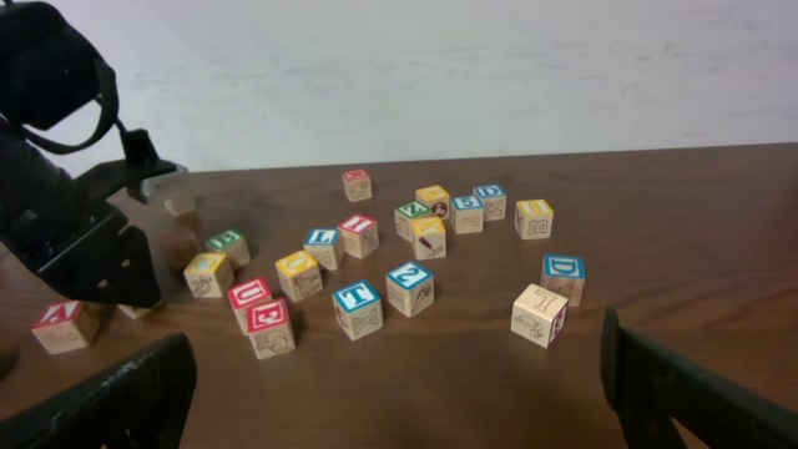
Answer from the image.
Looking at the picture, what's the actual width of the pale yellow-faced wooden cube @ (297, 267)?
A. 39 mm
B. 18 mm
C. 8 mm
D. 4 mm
A
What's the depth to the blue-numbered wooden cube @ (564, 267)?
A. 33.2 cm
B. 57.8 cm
A
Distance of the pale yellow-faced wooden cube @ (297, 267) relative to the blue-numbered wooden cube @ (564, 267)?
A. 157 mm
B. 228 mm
B
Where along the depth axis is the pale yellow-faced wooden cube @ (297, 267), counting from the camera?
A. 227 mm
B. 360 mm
B
